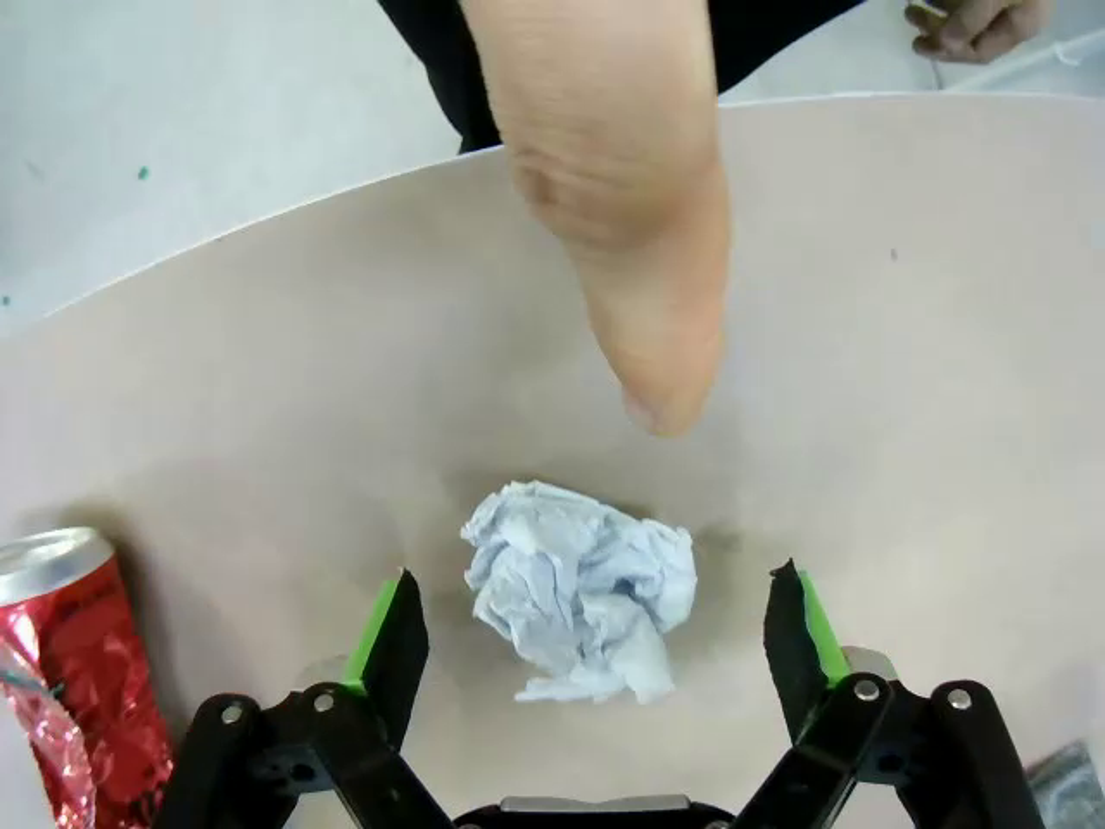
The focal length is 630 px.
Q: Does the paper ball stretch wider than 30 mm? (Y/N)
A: Y
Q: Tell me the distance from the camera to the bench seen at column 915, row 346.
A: approx. 157 mm
